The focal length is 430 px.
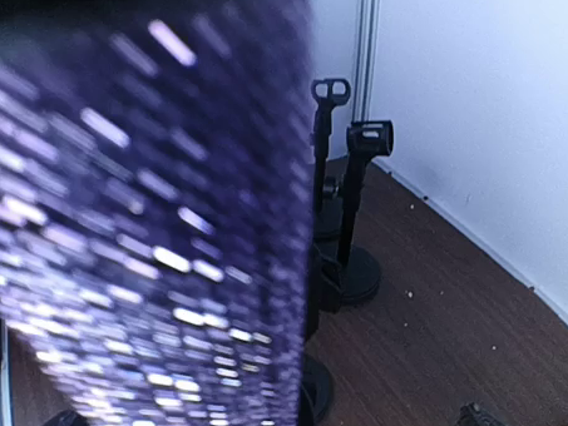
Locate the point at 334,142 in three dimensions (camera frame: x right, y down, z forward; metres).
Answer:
(0.106, -0.149, 0.886)

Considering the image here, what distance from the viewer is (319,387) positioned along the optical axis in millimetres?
432

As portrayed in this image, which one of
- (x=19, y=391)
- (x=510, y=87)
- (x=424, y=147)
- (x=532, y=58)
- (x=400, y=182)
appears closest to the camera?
(x=19, y=391)

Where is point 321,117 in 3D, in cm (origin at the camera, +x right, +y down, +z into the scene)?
(5.2, -13.1, 57.4)

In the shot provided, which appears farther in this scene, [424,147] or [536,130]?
[424,147]

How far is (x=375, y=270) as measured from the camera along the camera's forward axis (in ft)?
1.893

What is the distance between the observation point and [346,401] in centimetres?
43.0

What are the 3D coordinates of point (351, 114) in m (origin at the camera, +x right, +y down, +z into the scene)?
(0.144, -0.207, 0.877)

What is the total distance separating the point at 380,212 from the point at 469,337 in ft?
0.921

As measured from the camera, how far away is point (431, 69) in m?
0.682

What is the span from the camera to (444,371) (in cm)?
45.9

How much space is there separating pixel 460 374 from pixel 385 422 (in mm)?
117

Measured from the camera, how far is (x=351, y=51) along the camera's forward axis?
799 mm

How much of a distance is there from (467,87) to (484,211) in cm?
20.6

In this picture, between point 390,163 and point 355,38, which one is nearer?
point 355,38

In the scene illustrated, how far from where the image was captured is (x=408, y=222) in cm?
69.2

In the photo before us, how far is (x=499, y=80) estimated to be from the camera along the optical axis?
1.851 feet

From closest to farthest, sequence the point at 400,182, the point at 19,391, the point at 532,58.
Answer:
the point at 19,391
the point at 532,58
the point at 400,182

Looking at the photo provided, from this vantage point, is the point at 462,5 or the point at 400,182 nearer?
the point at 462,5

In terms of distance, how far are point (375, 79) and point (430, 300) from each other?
478 millimetres

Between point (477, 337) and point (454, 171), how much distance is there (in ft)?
1.029

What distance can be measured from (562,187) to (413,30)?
0.375m

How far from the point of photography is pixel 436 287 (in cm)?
57.2
